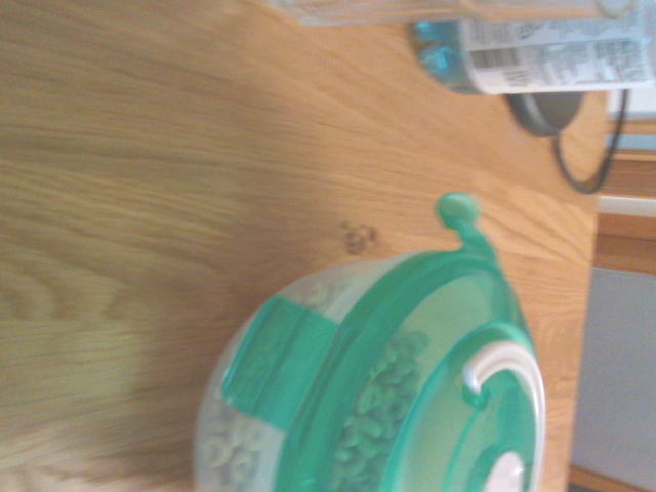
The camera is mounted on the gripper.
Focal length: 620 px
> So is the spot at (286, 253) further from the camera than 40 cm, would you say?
No.
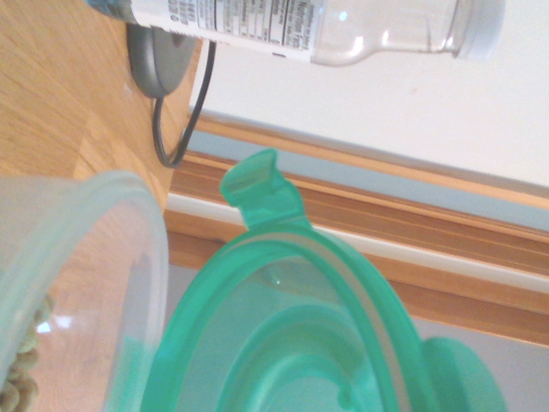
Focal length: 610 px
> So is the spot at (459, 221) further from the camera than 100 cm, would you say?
Yes.
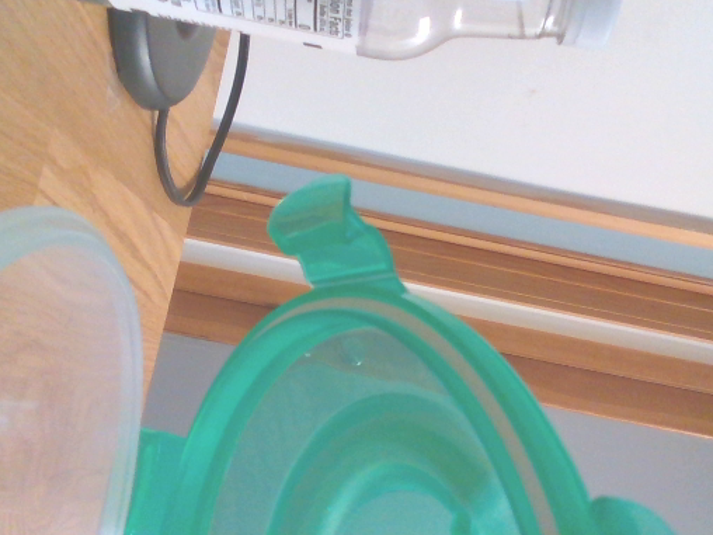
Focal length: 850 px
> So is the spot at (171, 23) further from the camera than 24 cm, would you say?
Yes.
